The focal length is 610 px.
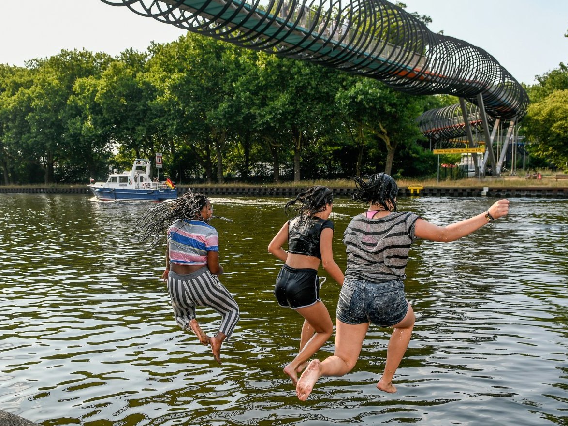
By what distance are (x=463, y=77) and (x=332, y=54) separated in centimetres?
1783

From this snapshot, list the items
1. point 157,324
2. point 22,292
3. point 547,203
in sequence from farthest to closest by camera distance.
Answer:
point 547,203, point 22,292, point 157,324

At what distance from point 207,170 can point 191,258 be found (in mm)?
62031

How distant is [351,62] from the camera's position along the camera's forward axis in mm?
36321

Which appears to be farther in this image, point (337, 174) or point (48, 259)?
point (337, 174)

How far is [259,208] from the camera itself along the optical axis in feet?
118

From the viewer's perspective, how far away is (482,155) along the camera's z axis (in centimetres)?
7248

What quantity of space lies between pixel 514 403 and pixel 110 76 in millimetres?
66579

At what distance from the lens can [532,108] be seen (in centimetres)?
5789

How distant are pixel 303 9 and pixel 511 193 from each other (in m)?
25.7

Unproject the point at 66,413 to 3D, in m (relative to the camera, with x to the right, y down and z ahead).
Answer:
(-1.89, 1.74, 5.27)

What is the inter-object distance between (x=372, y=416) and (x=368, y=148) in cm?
5801

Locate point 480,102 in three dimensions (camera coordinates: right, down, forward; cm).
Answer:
(1720, -966, 5328)

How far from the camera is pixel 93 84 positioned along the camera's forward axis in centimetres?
6821

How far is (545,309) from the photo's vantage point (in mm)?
9313

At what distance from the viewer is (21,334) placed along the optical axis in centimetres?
794

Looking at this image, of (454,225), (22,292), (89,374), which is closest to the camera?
(454,225)

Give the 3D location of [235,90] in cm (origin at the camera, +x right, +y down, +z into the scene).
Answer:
(-446, -1133, 5602)

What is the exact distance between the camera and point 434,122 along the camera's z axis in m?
68.4

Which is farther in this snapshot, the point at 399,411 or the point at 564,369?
the point at 564,369

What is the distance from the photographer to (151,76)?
6747cm

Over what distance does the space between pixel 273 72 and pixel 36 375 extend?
165 ft
